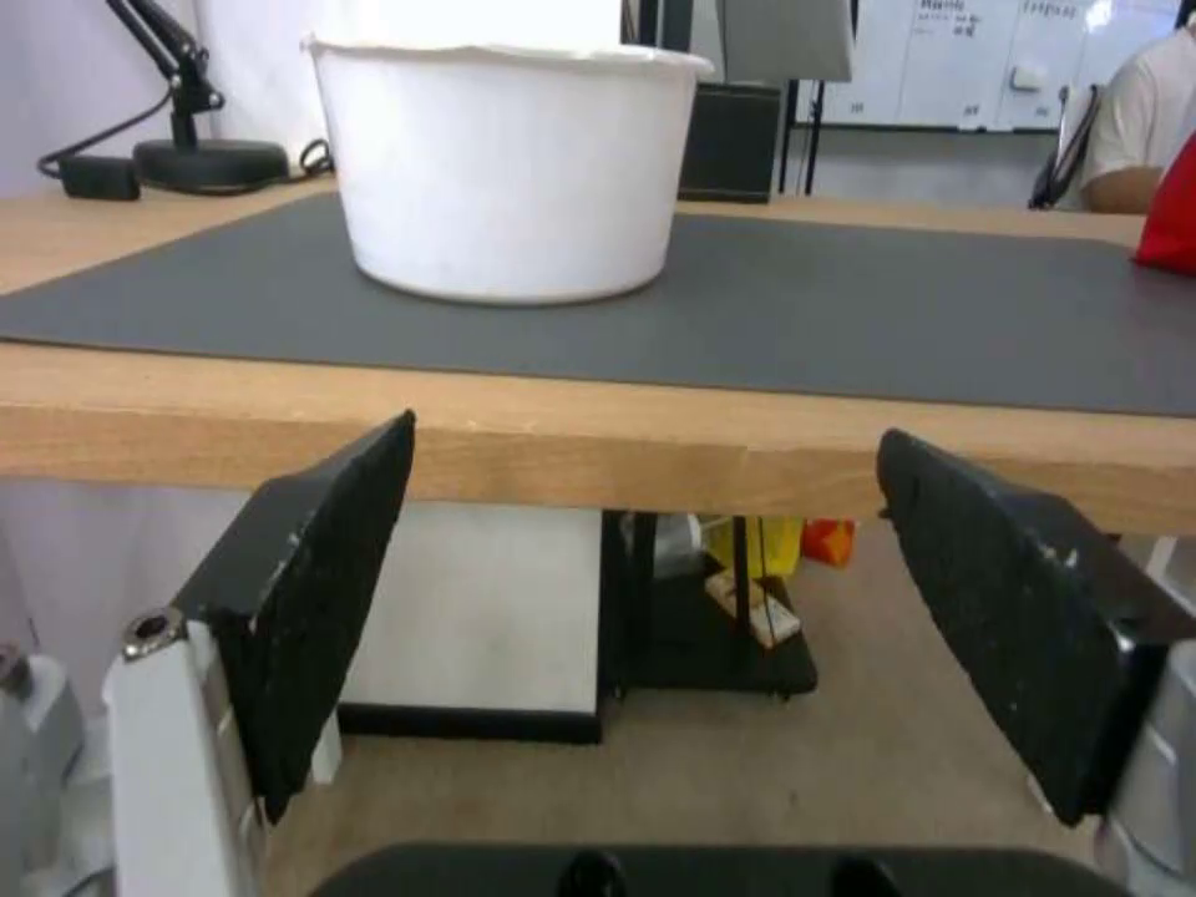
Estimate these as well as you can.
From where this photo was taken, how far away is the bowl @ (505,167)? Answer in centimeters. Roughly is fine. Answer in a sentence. Measured from the camera, the bowl @ (505,167) is 29 cm away.
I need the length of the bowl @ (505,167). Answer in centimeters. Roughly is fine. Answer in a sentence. End to end, the bowl @ (505,167) spans about 19 cm.
